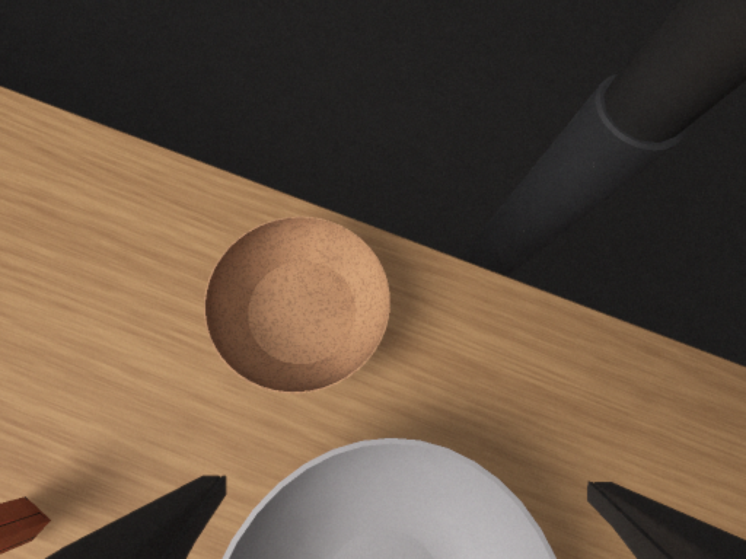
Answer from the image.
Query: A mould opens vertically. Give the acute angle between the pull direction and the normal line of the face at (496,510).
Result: 56°.
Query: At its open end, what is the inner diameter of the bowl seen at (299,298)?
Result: 120 mm.
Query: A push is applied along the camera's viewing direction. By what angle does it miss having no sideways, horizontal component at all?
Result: 19°.
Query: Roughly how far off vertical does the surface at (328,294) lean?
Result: 90°.
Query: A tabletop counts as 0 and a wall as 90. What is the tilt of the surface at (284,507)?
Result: 55°.
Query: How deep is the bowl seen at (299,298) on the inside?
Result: 32 mm.
